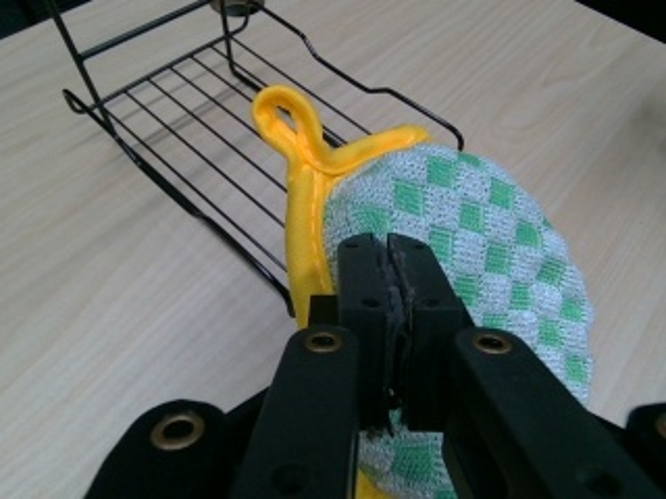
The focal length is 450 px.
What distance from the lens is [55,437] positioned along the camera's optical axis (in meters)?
0.22

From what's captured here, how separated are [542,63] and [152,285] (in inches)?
14.23

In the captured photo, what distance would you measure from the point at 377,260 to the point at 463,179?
0.177ft

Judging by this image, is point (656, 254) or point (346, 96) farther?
point (346, 96)

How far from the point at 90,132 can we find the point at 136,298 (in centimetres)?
14.0

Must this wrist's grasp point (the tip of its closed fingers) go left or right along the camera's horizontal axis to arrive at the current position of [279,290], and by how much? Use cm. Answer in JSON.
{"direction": "left", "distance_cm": 4.2}

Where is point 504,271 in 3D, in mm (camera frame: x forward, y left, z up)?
(135, -52, -7)

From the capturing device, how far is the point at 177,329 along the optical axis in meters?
0.25

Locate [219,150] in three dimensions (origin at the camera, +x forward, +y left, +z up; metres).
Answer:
(0.315, 0.079, 0.069)

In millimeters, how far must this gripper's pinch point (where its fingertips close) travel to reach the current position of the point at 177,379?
164

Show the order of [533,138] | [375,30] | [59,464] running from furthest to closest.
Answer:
[375,30] > [533,138] > [59,464]

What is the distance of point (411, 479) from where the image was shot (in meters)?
0.10

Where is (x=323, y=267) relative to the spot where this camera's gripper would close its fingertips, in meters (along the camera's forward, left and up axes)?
(0.013, 0.014, 0.003)

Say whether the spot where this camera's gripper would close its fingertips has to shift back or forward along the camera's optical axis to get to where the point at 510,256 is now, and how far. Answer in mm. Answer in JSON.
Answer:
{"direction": "forward", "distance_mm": 24}

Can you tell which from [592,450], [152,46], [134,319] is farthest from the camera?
[152,46]

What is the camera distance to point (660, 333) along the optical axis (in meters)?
0.26

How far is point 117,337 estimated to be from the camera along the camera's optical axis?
24.5 cm

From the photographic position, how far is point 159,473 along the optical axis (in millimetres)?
53

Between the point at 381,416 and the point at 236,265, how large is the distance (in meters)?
0.20

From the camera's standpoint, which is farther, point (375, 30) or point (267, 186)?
point (375, 30)

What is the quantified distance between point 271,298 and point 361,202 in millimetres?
148

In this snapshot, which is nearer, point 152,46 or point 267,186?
point 267,186

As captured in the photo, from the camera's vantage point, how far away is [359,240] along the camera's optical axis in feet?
0.37

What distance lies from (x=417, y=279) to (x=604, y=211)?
0.28 m

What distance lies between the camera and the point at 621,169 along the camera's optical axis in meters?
0.33

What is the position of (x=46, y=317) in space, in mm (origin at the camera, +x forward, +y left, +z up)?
(248, 156, -37)

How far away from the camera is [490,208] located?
0.451ft
